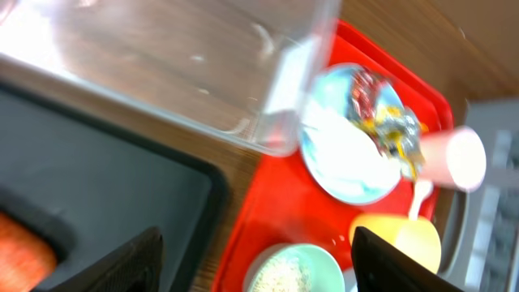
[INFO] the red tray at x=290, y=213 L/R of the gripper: Right
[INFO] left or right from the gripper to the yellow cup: Right
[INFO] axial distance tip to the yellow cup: 5.8 inches
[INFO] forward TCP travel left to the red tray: 7.4 inches
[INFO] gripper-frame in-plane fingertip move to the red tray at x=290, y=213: Right 1.5 inches, down 5.8 inches
